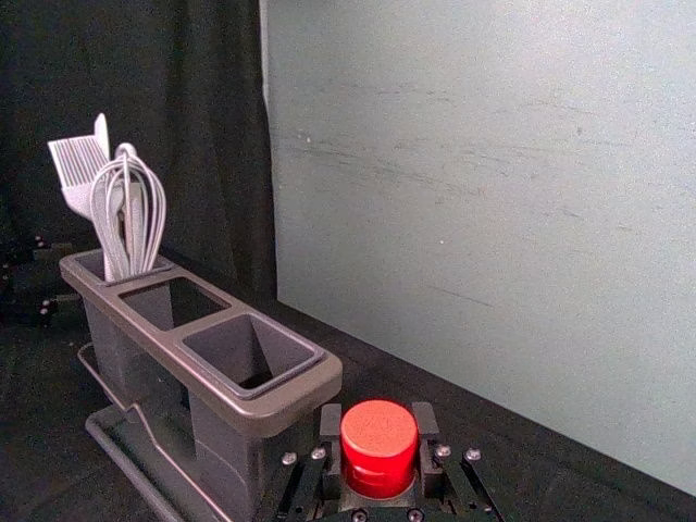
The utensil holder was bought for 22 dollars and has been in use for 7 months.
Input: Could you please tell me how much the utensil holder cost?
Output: 22 dollars
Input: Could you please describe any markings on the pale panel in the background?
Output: It has thin, dark scratch-like marks and a few small specks.
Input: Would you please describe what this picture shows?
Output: A robot gripper holds a red cylindrical object beside a utensil holder containing a whisk and other pale utensils, with a dark curtain and a pale panel behind.
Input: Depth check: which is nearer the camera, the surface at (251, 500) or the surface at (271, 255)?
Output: the surface at (251, 500)
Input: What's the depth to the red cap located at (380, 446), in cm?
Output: 13.4 centimetres
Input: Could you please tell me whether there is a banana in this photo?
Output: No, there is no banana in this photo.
